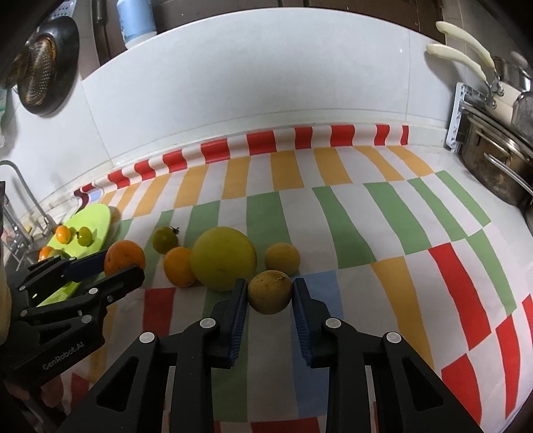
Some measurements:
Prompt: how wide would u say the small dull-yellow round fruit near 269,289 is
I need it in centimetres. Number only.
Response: 2.4

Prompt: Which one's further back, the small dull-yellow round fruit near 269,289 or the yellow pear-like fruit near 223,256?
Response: yellow pear-like fruit

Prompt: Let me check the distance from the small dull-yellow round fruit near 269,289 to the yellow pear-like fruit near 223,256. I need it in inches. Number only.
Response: 1.8

